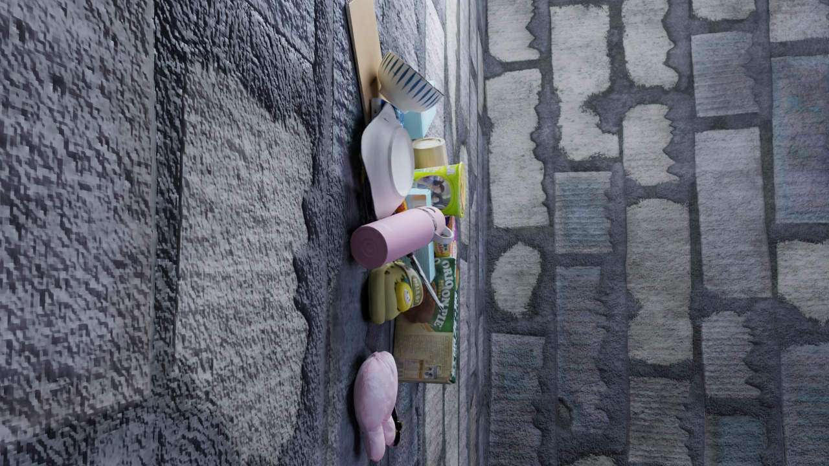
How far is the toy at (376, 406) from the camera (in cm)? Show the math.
Endpoints: (377, 352), (372, 460)
Real size: about 16.4 cm
Apparent size = sqrt((377 - 372)^2 + (460 - 352)^2) = 108 px
Focal length: about 590 px
Depth = focal length * real size / apparent size = 590 * 16.4 / 108 = 89.6 cm
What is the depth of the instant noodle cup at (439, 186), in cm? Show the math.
Endpoints: (461, 162), (461, 217)
Real size: about 11.1 cm
Apparent size = 217 - 162 = 55 px
Depth = focal length * real size / apparent size = 590 * 11.1 / 55 = 119.1 cm
